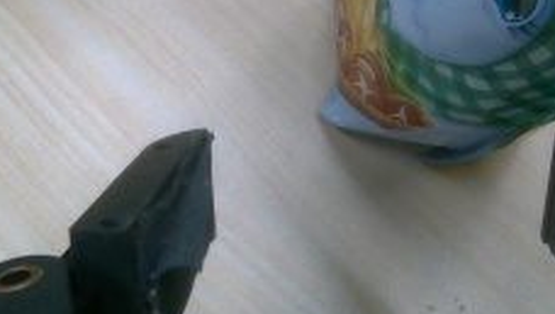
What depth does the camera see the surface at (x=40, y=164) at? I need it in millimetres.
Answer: 153mm
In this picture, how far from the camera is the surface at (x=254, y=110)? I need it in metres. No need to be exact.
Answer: 0.17m
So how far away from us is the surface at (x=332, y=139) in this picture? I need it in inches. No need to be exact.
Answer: 7in
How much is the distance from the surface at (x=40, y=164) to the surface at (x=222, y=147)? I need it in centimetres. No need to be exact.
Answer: 5cm
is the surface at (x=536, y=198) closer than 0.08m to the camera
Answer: no
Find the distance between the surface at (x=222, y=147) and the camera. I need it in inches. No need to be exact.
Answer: 6in
